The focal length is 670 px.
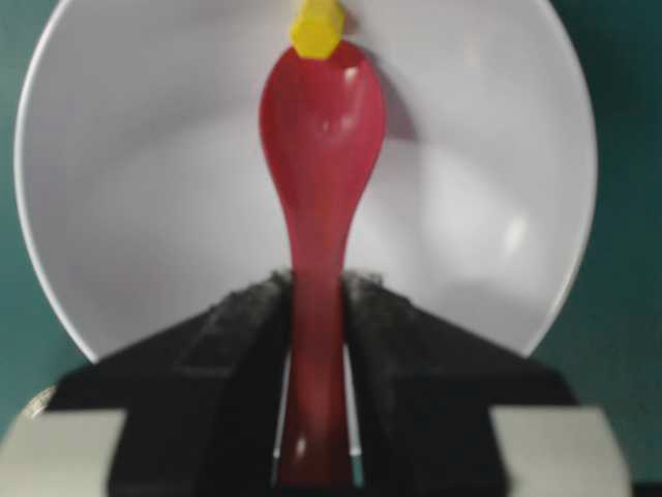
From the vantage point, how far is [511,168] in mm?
198

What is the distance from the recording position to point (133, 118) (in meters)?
0.220

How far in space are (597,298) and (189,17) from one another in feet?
0.553

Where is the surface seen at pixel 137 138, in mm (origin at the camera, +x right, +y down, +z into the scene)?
(-63, -40, 223)

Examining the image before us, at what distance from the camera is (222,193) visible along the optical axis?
0.237 meters

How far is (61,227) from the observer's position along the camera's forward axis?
203 millimetres

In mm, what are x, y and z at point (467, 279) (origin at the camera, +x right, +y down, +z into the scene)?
(44, 7, 209)

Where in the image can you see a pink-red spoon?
(319, 155)

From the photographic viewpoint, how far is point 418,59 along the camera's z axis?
208 millimetres

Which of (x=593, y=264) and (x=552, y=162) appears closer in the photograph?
(x=552, y=162)

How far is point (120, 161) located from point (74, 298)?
0.048 m

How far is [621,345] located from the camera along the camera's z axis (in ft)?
0.787

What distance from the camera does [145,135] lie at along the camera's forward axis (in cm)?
22.4

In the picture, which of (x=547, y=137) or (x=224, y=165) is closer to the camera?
(x=547, y=137)

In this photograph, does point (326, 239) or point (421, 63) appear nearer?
point (326, 239)

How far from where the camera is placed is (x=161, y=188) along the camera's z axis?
0.231m

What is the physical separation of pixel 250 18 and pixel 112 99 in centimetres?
5.1

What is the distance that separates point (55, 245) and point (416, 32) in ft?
0.410

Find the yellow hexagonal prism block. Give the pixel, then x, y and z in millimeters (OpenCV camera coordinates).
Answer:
(316,27), at (-3, -64, 187)
